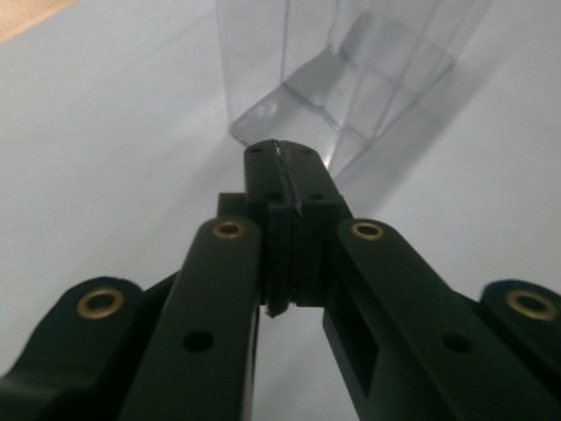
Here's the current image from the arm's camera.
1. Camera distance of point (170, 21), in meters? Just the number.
0.225
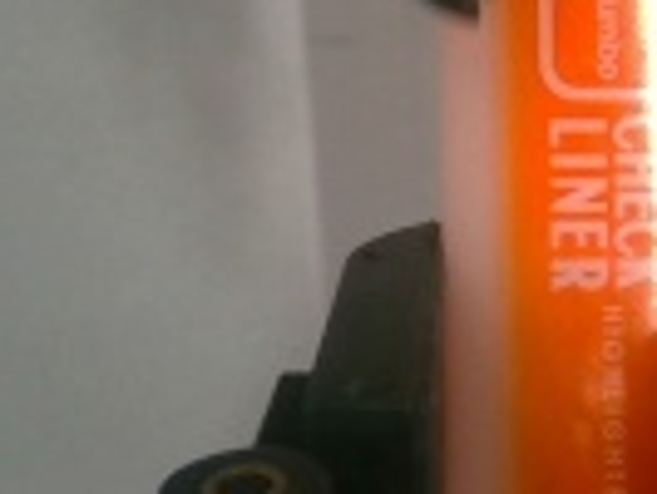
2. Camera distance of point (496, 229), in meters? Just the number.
0.080
